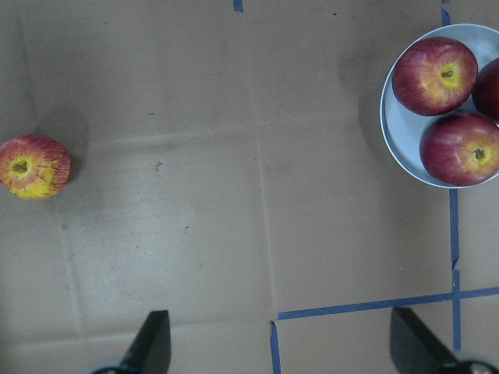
### To center the gripper's aim on the plate at [402, 126], which vertical direction in the camera picture? Reply in plain English.
Shift up, then it points at the plate at [402, 126].

### What advance is still needed to bring the fingertips level with the apple at [35, 163]? Reply in plain English.
Roughly 21.0 centimetres ahead of the tips.

### Would the gripper have to move left or right to meet the plate at [402, 126]? Reply in plain English.
Right, I think.

### to point at the apple at [35, 163] how must the gripper move in left right and up down
Reply in plain English.
Go 23.2 centimetres left and 6.1 centimetres up.

